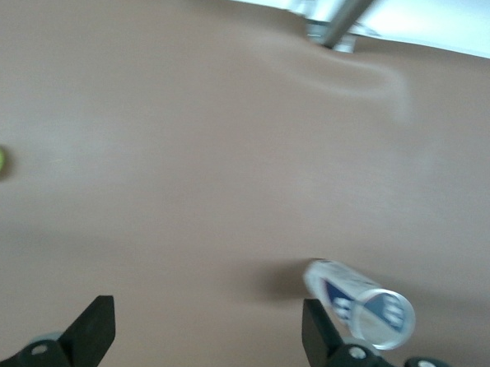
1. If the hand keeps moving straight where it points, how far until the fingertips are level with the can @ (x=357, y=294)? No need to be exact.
Around 9in forward.
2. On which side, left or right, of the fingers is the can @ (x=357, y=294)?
That's right.
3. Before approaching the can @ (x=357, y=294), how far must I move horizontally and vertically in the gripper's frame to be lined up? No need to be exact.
You'd move 7in right and 3in down.
